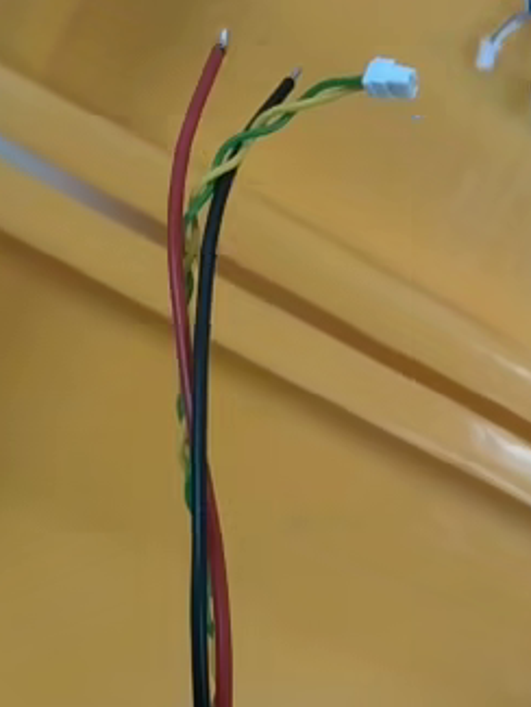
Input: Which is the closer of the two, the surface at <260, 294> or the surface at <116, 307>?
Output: the surface at <260, 294>
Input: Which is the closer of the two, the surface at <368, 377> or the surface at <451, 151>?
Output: the surface at <368, 377>
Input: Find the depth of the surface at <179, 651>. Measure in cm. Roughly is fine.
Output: approximately 30 cm
